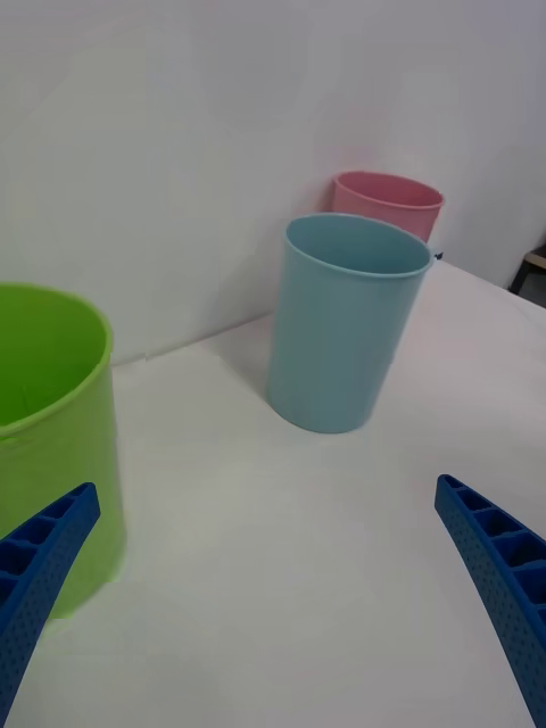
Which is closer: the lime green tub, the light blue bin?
lime green tub
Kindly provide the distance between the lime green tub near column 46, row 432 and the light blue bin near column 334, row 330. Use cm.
30.0
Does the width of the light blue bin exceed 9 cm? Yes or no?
Yes
